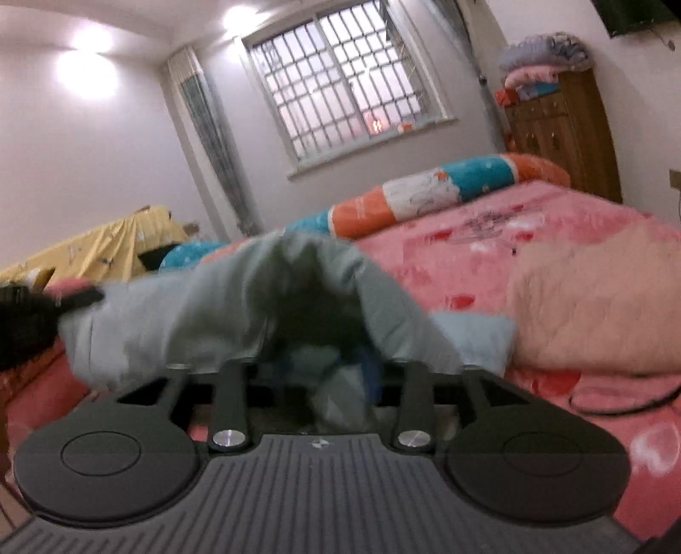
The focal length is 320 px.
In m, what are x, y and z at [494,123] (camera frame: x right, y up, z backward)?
(1.218, 1.249, -2.007)

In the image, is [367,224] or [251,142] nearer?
[367,224]

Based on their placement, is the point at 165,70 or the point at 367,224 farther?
the point at 165,70

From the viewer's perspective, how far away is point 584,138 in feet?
3.731

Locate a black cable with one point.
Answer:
(628, 411)

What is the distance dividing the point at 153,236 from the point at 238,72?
1.679 meters

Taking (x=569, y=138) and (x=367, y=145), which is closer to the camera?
(x=569, y=138)

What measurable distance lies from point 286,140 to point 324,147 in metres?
0.332

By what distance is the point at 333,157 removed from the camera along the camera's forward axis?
239.0 cm

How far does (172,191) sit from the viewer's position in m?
2.208

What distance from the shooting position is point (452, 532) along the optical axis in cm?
3.6

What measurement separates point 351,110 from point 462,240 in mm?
2225

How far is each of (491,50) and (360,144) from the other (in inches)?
53.61

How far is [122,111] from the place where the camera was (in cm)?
171.8

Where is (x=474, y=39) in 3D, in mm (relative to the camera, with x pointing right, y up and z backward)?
(1058, 1887, -1723)

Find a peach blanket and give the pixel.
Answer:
[596, 307]

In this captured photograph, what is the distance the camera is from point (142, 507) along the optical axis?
0.035 m

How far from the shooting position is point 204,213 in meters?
2.537

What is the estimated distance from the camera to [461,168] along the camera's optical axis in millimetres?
1062
